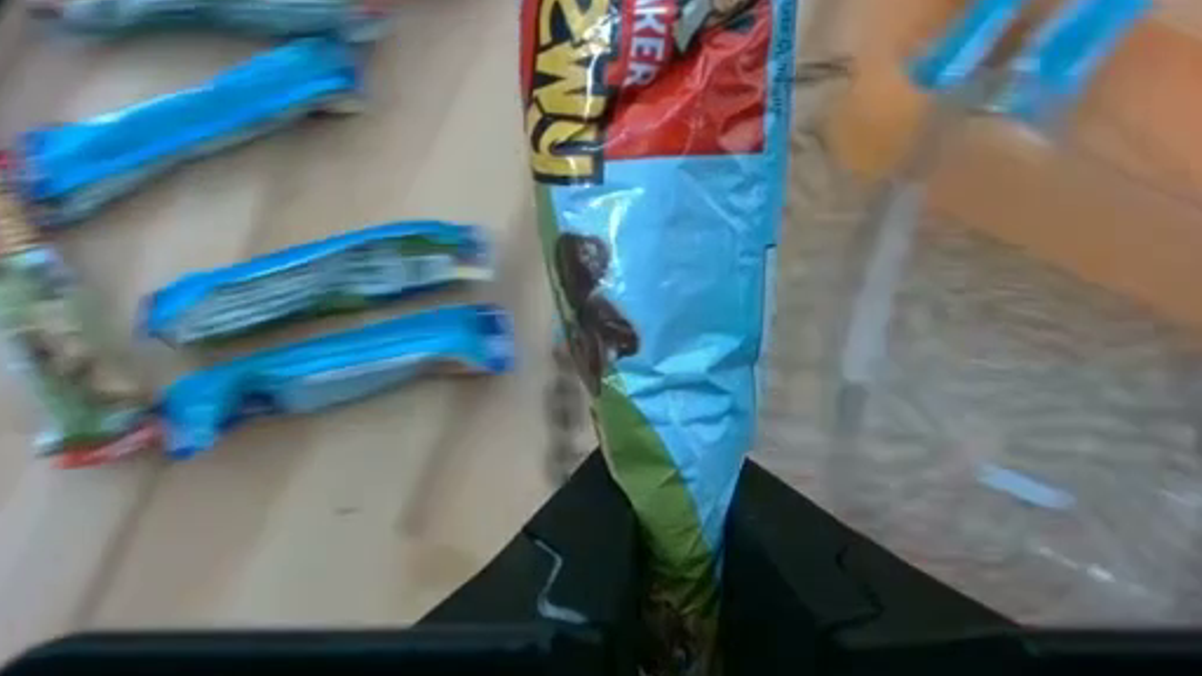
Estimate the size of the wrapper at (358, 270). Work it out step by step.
Real size: about 12.8 cm
Endpoints: (141, 324), (485, 239)
Size in the image = sqrt((485 - 141)^2 + (324 - 239)^2) = 354 px
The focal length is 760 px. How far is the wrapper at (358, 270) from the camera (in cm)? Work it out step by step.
Distance = focal length * real size / size in the image = 760 * 12.8 / 354 = 27.5 cm
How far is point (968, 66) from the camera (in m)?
0.34
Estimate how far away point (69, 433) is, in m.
0.26
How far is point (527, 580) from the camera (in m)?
0.07
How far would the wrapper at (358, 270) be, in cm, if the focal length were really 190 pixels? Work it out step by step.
Distance = focal length * real size / size in the image = 190 * 12.8 / 354 = 6.9 cm
